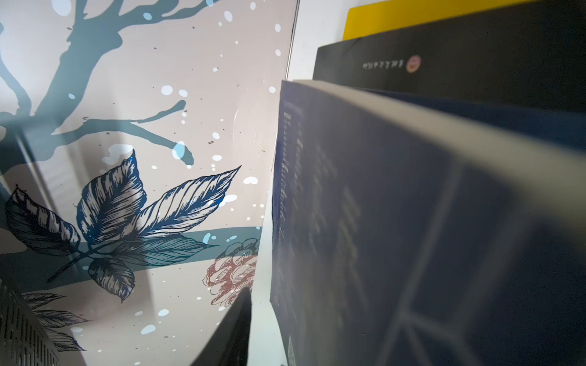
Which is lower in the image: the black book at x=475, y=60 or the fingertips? the fingertips
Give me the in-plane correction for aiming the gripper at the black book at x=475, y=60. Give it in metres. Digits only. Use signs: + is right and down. (0.063, -0.091)
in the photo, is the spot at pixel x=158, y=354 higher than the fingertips no
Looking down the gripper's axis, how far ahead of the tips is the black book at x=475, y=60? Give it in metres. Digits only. 0.019
